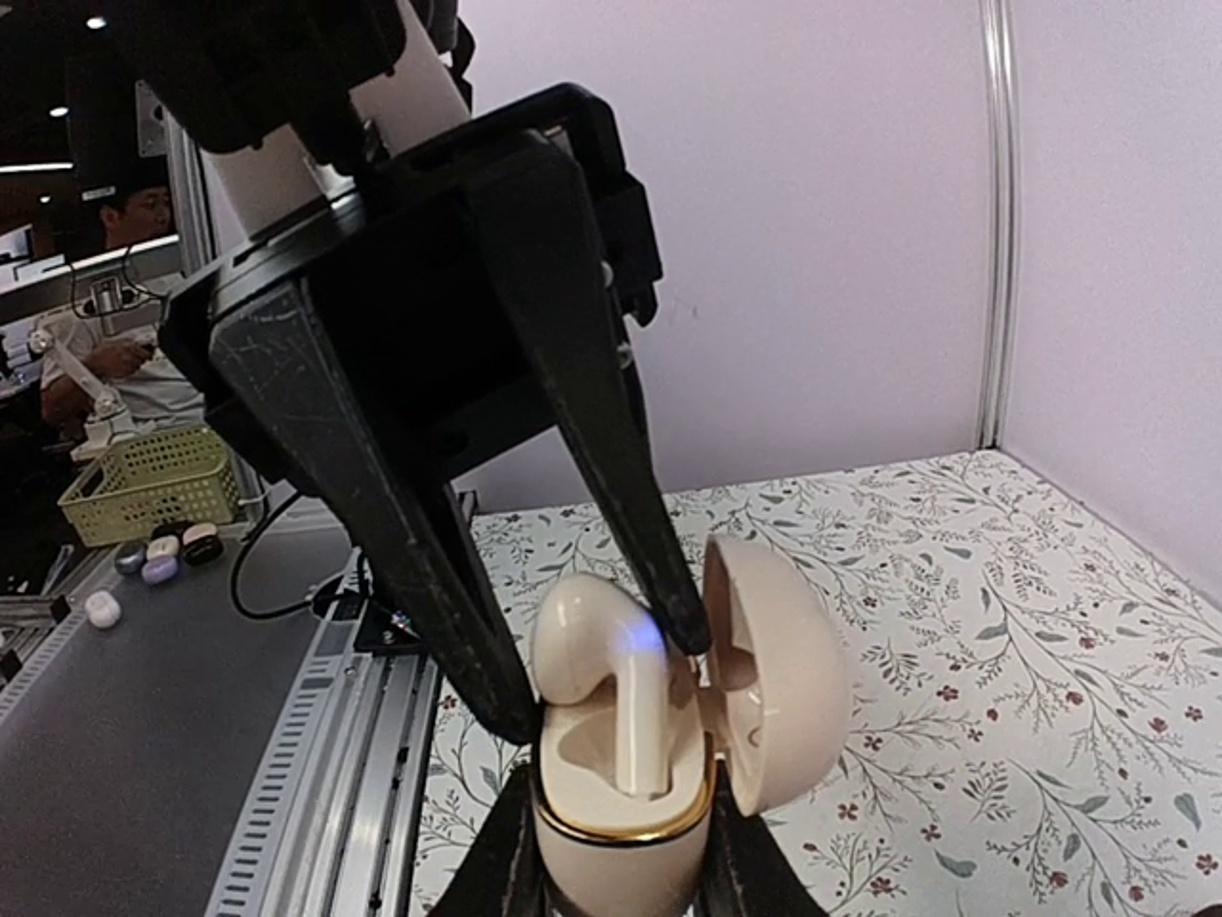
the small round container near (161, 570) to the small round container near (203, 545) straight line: 6.4 centimetres.
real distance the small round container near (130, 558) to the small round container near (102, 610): 11.6 centimetres.
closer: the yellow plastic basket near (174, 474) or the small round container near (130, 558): The small round container.
